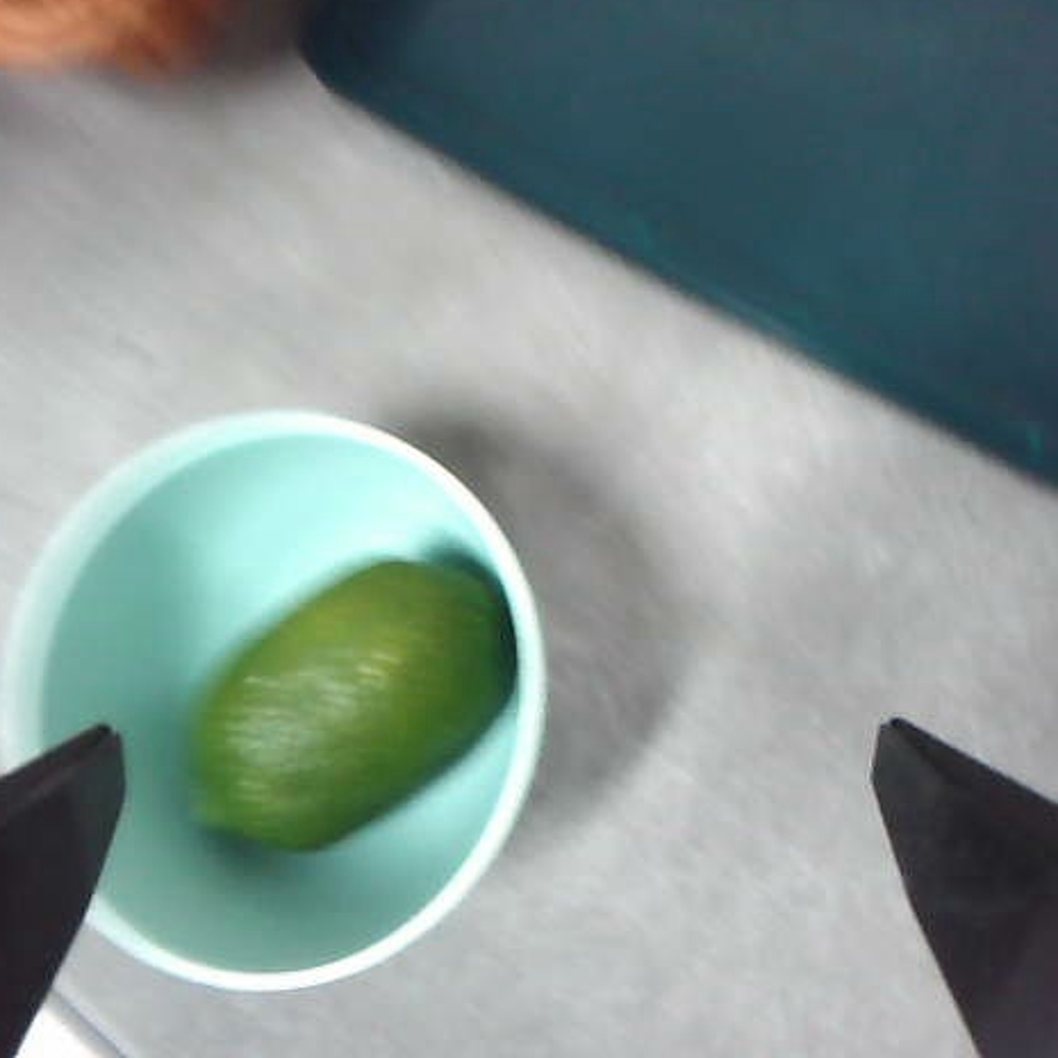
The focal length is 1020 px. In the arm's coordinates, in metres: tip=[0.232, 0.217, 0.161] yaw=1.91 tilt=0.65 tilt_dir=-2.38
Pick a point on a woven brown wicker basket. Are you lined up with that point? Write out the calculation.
Woven brown wicker basket: pixel (28, 17)
Going straight down, the gripper lands at: (660, 744)
Offset right in the picture: about -0.149 m
Offset up in the picture: about 0.181 m
Picture right, in the arm's axes = (cos(yaw), sin(yaw)) = (cos(1.91), sin(1.91)) = (-0.333, 0.943)
Picture up, in the arm's axes = (-sin(yaw), cos(yaw)) = (-0.943, -0.333)
Move = offset right * picture right + offset up * picture up = -0.149 * (-0.333, 0.943) + 0.181 * (-0.943, -0.333) = (-0.121, -0.201) m
Goal = tip + move = (0.232, 0.217) + (-0.121, -0.201) = (0.111, 0.016) m
Length of the move = sqrt((-0.121)^2 + (-0.201)^2) = 0.235 m
Lined up (within 0.02 m)? 0.235 >= 0.02, so no
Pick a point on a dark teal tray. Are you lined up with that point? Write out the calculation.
Dark teal tray: pixel (931, 171)
Going straight down, the gripper lands at: (660, 744)
Offset right in the picture: about 0.070 m
Offset up in the picture: about 0.143 m
Picture right, in the arm's axes = (cos(yaw), sin(yaw)) = (cos(1.91), sin(1.91)) = (-0.333, 0.943)
Picture up, in the arm's axes = (-sin(yaw), cos(yaw)) = (-0.943, -0.333)
Move = offset right * picture right + offset up * picture up = 0.070 * (-0.333, 0.943) + 0.143 * (-0.943, -0.333) = (-0.158, 0.018) m
Goal = tip + move = (0.232, 0.217) + (-0.158, 0.018) = (0.074, 0.235) m
Length of the move = sqrt((-0.158)^2 + 0.018^2) = 0.159 m
Lined up (within 0.02 m)? 0.159 >= 0.02, so no
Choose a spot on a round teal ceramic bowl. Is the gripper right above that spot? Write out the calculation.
Round teal ceramic bowl: pixel (249, 510)
Going straight down, the gripper lands at: (660, 744)
Offset right in the picture: about -0.098 m
Offset up in the picture: about 0.057 m
Picture right, in the arm's axes = (cos(yaw), sin(yaw)) = (cos(1.91), sin(1.91)) = (-0.333, 0.943)
Picture up, in the arm's axes = (-sin(yaw), cos(yaw)) = (-0.943, -0.333)
Move = offset right * picture right + offset up * picture up = -0.098 * (-0.333, 0.943) + 0.057 * (-0.943, -0.333) = (-0.021, -0.111) m
Goal = tip + move = (0.232, 0.217) + (-0.021, -0.111) = (0.211, 0.106) m
Length of the move = sqrt((-0.021)^2 + (-0.111)^2) = 0.113 m
Lined up (within 0.02 m)? 0.113 >= 0.02, so no
